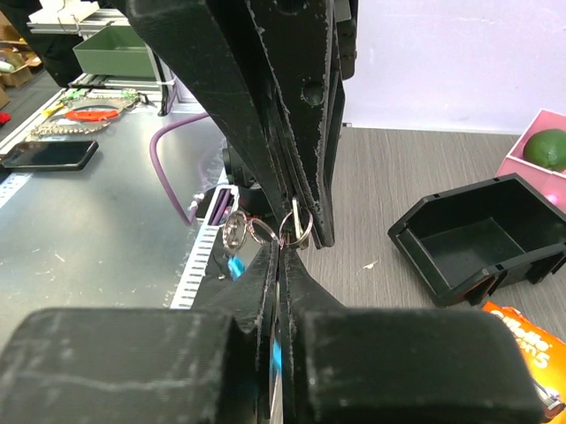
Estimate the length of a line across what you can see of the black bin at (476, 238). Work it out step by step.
Actual span ≈ 12.9 cm
Edge pixels: (463, 187), (499, 287)
Span in the image = √((499 − 463)² + (287 − 187)²) = 106 px
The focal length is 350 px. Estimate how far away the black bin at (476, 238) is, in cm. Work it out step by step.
Distance = focal length × actual span / span in the image = 350 × 12.9 / 106 = 42.6 cm
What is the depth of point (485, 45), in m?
0.592
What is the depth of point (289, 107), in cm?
11.7
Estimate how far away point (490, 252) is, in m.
0.455
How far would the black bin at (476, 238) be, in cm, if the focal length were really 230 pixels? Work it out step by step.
Distance = focal length × actual span / span in the image = 230 × 12.9 / 106 = 28.0 cm
